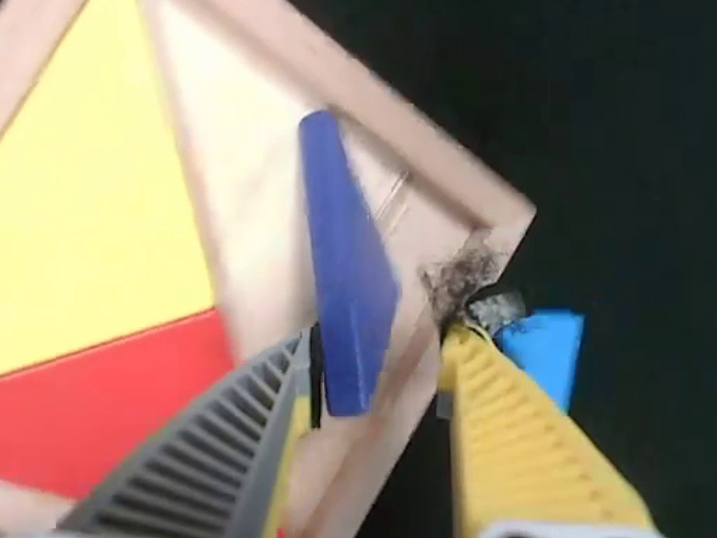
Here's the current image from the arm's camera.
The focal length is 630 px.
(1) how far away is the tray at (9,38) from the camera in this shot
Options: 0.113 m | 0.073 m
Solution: 0.113 m
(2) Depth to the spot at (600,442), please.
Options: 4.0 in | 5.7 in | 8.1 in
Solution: 8.1 in
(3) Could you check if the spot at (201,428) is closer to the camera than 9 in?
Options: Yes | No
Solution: Yes
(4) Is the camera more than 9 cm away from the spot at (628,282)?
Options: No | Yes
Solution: Yes
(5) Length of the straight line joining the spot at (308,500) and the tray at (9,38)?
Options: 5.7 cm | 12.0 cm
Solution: 12.0 cm
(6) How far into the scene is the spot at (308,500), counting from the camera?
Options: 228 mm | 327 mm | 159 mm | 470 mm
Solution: 159 mm
